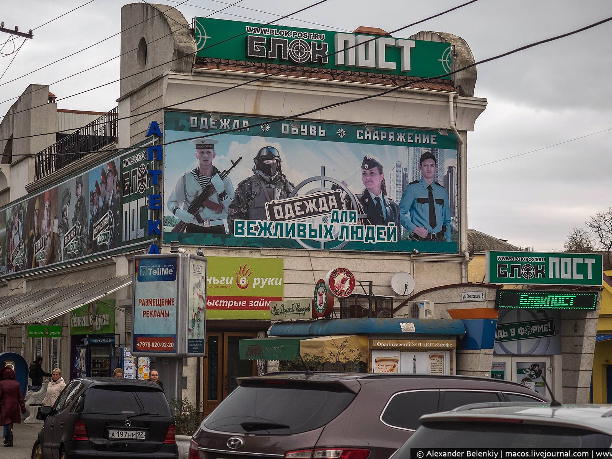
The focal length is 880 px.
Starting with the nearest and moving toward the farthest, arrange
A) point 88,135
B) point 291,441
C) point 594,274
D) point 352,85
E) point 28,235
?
point 291,441, point 594,274, point 352,85, point 88,135, point 28,235

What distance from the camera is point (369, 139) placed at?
91.5 feet

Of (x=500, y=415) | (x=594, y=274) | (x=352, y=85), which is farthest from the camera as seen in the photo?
(x=352, y=85)

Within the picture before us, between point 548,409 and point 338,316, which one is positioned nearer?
point 548,409

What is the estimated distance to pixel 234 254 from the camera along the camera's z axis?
85.6ft

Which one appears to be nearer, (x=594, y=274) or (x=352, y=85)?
(x=594, y=274)

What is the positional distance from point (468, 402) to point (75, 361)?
2669cm

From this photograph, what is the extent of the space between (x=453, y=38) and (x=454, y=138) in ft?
11.8

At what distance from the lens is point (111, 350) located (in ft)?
95.2

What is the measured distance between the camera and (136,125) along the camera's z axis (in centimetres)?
2793

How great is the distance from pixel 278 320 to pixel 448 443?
1998 cm

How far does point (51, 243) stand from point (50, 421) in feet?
73.7

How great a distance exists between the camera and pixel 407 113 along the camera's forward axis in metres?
28.4

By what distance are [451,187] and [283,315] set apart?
8.00 metres

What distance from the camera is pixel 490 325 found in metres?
21.7

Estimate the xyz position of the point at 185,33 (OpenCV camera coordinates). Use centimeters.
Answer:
(-357, -582, 2607)

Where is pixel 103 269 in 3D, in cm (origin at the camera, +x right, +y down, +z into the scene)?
(-691, 135, 2991)

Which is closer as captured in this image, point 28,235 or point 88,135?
point 88,135

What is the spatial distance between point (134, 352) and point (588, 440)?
53.1ft

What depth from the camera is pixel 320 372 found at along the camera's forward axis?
7929 mm

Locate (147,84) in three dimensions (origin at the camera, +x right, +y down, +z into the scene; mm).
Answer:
(-4898, -4462, 27066)

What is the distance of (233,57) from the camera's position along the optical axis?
26.5 meters

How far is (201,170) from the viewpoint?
2584 centimetres
